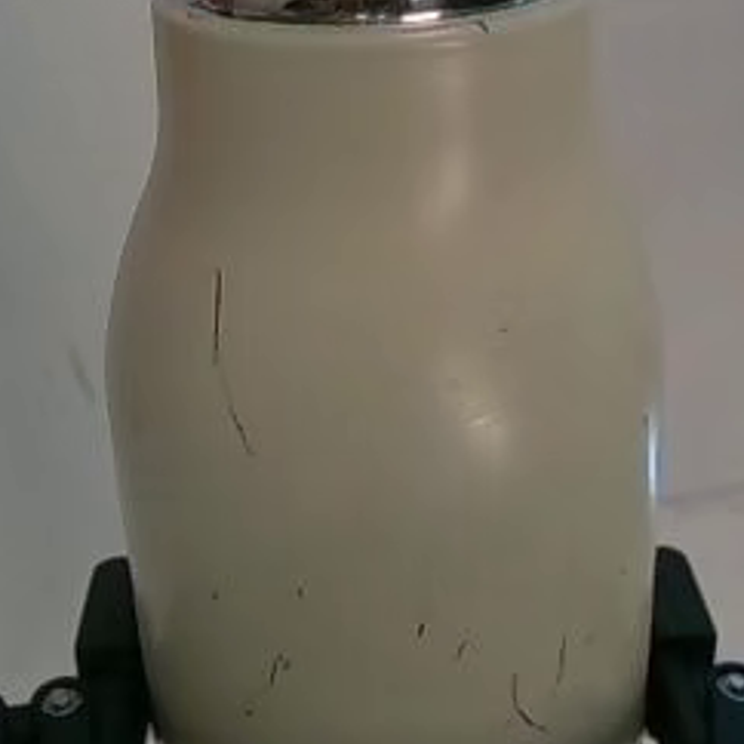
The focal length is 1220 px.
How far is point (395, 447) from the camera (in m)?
0.12
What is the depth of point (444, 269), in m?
0.12
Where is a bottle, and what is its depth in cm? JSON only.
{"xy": [385, 312], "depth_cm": 11.9}
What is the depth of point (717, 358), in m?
0.53
